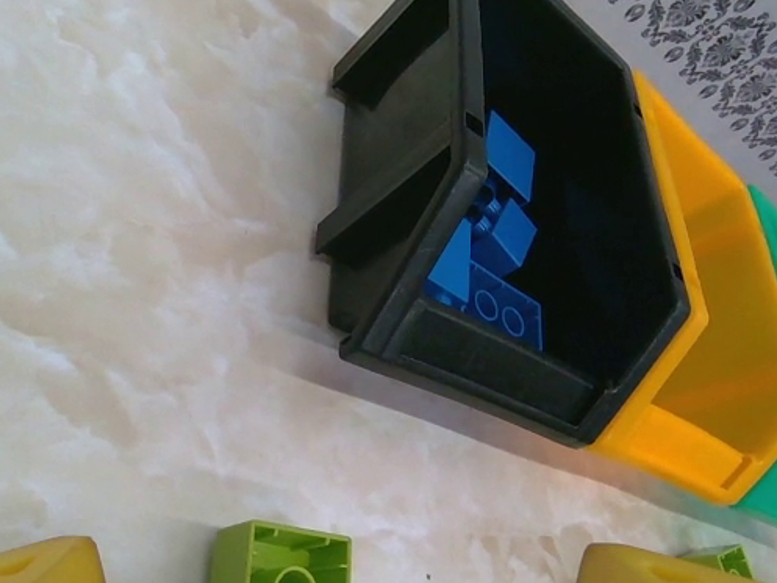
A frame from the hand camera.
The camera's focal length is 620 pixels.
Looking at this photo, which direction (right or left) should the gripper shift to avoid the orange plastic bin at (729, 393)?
Left
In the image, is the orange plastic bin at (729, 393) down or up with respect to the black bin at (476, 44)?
Down
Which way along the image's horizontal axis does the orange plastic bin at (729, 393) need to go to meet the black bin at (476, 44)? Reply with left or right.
Left
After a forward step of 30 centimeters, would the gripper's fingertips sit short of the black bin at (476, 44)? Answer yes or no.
No
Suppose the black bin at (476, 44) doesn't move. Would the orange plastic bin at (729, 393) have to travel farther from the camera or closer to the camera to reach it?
Closer
